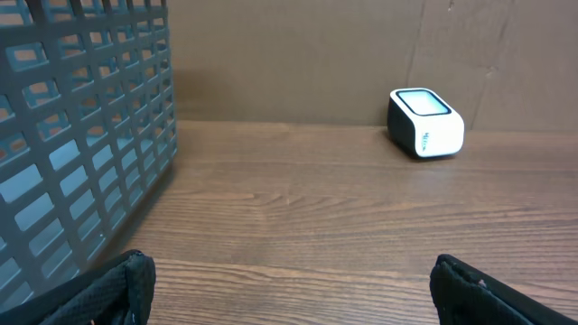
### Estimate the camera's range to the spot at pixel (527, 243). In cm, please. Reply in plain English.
The estimated depth of the spot at pixel (527, 243) from the camera is 32.6 cm.

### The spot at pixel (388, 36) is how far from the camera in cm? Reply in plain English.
The range from the camera to the spot at pixel (388, 36) is 52.9 cm.

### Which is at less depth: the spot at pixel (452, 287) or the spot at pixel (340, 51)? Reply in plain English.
Between the spot at pixel (452, 287) and the spot at pixel (340, 51), the one more in the foreground is the spot at pixel (452, 287).

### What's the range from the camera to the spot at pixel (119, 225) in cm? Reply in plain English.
The distance between the lens and the spot at pixel (119, 225) is 28.7 cm.

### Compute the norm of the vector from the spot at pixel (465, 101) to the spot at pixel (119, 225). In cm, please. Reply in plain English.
The spot at pixel (465, 101) and the spot at pixel (119, 225) sit about 61.4 cm from each other.

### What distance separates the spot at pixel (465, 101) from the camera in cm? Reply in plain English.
The camera is separated from the spot at pixel (465, 101) by 57.3 cm.

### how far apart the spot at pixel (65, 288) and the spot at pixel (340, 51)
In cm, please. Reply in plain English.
The straight-line distance between the spot at pixel (65, 288) and the spot at pixel (340, 51) is 55.9 cm.

